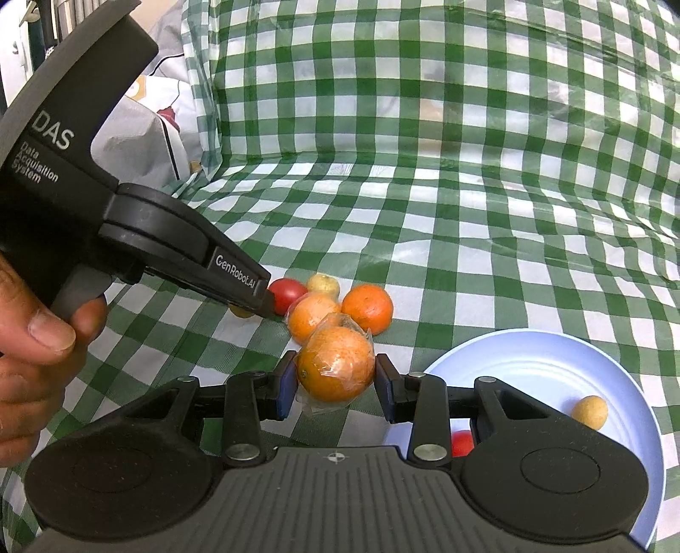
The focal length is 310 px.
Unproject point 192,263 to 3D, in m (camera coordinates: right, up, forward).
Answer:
(-0.047, 0.007, 0.097)

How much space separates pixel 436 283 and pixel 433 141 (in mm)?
244

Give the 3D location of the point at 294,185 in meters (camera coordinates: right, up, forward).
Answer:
(-0.054, 0.128, 0.399)

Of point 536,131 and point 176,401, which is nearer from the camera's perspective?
point 176,401

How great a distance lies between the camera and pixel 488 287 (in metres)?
0.25

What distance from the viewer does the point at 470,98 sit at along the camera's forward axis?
34.7 centimetres

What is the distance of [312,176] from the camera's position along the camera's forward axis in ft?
1.41

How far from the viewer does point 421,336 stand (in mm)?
227

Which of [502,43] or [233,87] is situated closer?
[502,43]

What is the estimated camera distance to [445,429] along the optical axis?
6.6 centimetres

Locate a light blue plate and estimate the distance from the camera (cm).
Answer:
[549, 366], 18.0 cm

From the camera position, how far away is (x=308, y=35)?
0.35 m

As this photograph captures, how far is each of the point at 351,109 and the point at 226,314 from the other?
33.3 centimetres

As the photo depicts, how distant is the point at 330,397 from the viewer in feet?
0.40

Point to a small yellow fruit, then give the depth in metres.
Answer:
(590, 411), 0.139 metres

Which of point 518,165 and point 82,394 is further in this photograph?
point 518,165

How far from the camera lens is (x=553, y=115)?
1.027 ft

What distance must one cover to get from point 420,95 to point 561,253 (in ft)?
0.90

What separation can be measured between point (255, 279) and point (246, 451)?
0.09 meters
